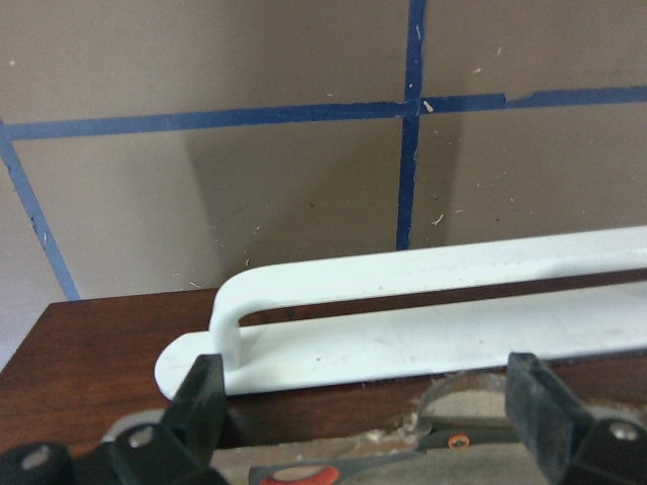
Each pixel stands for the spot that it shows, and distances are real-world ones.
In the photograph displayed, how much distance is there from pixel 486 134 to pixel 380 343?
0.520ft

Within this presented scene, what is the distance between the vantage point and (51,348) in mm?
216

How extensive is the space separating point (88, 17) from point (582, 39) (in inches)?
10.33

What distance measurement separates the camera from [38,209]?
30.1 cm

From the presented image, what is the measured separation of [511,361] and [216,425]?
3.47 inches

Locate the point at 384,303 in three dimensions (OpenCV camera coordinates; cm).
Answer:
(2.5, 2.9, 21.9)

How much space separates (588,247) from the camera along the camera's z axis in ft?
0.539

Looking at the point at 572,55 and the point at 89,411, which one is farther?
the point at 572,55

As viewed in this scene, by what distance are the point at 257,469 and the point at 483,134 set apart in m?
0.223

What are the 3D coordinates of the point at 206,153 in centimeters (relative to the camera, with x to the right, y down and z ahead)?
(-7.5, -5.4, 28.5)

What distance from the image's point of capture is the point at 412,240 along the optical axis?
1.077 feet

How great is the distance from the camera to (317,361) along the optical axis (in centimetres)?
19.0

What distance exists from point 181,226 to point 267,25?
0.456 ft

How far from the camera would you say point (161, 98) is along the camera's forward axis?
0.869 feet

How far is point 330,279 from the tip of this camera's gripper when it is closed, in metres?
0.029

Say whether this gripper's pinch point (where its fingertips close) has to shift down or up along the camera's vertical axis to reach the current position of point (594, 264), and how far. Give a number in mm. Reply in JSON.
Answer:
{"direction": "up", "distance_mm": 31}

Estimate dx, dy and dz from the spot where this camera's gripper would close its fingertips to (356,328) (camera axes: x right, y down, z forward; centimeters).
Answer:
(-0.1, -0.1, 4.3)

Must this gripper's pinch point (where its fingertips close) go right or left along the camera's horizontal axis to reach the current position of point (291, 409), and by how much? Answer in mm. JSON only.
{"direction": "left", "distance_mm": 27}

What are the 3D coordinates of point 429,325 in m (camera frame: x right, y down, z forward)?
(0.042, 0.036, 0.201)

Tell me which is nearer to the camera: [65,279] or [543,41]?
[543,41]

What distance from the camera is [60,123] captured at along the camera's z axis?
270 millimetres

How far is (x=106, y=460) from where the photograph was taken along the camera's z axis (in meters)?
0.094

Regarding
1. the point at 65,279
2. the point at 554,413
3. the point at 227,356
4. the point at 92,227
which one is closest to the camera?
the point at 554,413

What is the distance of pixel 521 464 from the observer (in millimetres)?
161

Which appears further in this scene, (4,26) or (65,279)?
(65,279)

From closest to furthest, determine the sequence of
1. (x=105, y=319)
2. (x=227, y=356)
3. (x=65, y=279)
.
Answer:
(x=227, y=356)
(x=105, y=319)
(x=65, y=279)

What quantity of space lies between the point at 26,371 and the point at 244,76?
0.588ft
